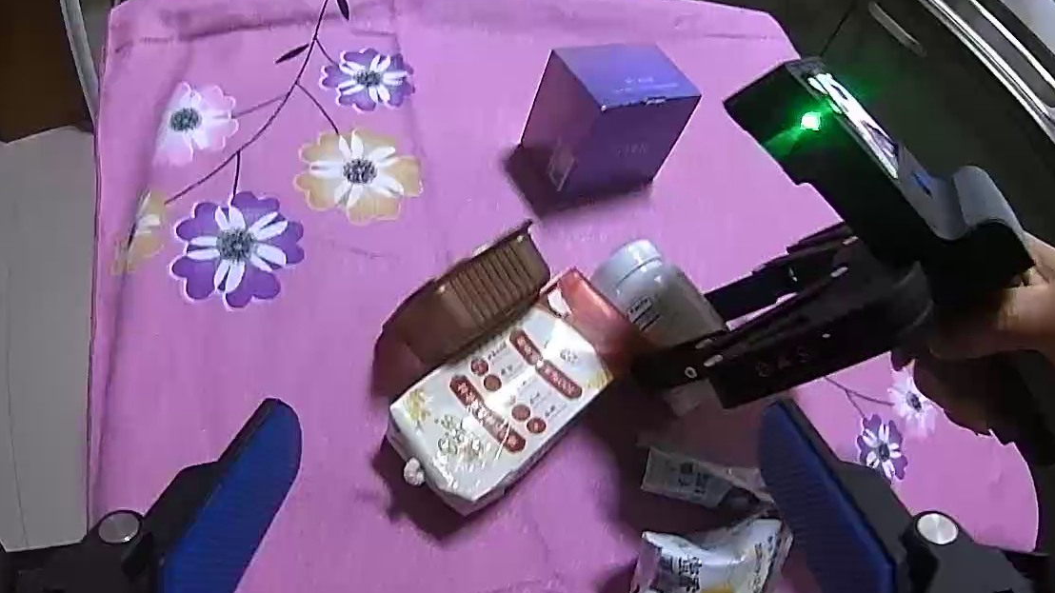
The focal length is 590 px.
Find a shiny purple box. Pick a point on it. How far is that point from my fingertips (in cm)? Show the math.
Where the fingertips would meet: at (526, 399), depth ≈ 13.1 cm
Shiny purple box: at (608, 115), depth ≈ 30.4 cm
Forward = object depth − fingertip depth = 30.4 − 13.1 = 17.3 cm
Right of the fingertips ≈ 4.3 cm
Down from the fingertips ≈ -10.4 cm
Distance = √(forward² + right² + down²) = √(17.3² + 4.3² + (-10.4)²) = 20.6 cm
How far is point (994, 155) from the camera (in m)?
0.697
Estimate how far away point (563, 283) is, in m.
0.272
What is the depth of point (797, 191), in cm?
42.5
